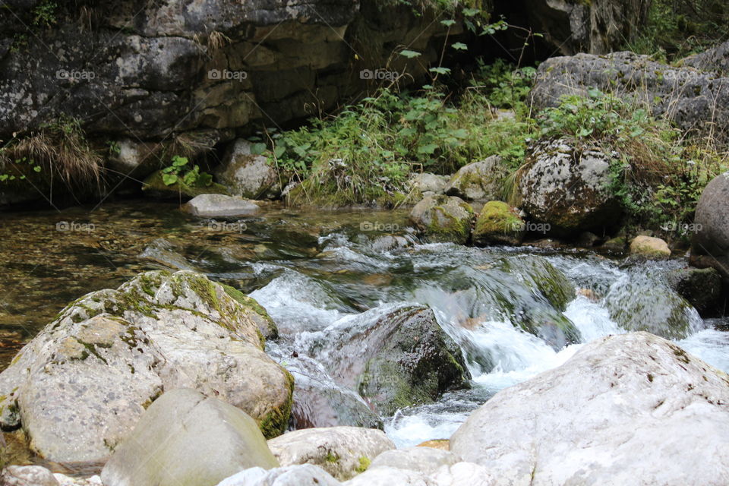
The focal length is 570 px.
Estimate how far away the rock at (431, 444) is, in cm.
302.1
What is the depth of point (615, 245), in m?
6.975
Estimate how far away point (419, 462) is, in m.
2.180
